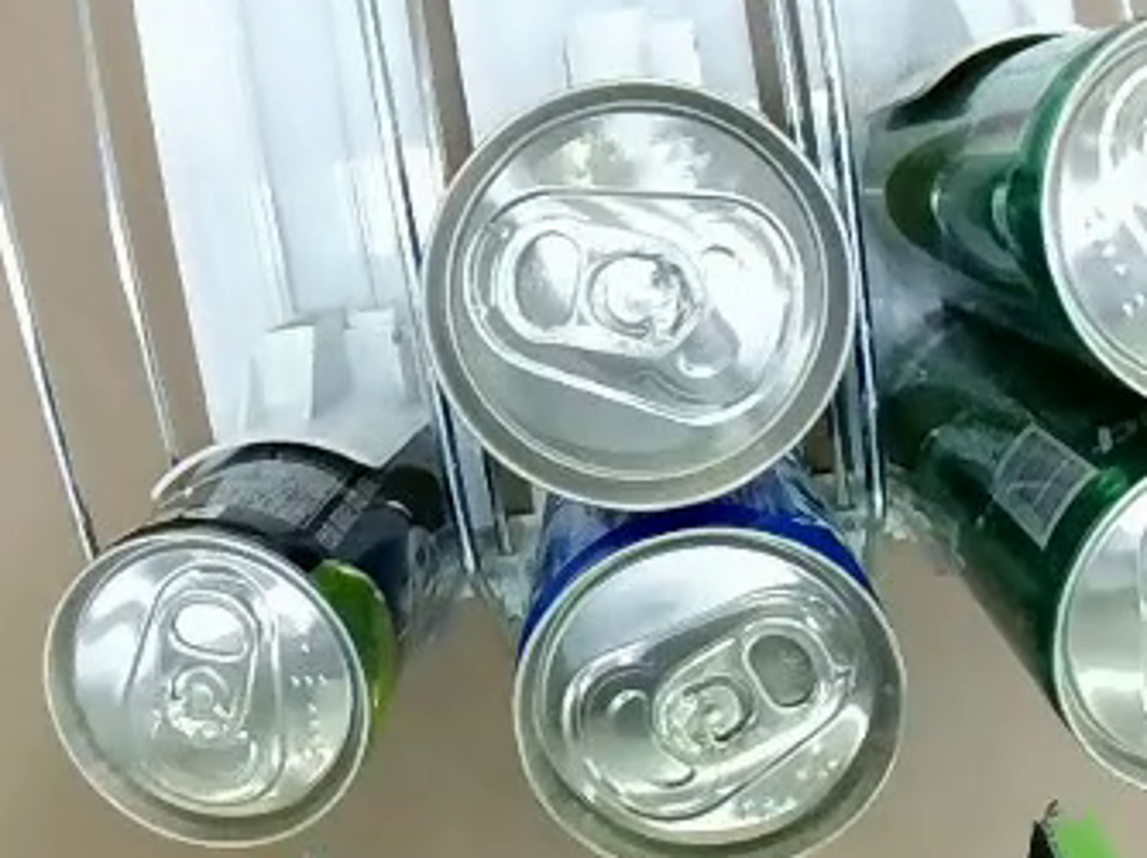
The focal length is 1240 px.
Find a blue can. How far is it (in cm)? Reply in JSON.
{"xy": [709, 691], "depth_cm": 16.1}
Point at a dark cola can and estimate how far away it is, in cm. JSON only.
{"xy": [204, 691], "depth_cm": 17.9}
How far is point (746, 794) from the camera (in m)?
0.166
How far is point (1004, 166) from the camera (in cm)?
15.3
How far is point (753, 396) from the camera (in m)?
0.148
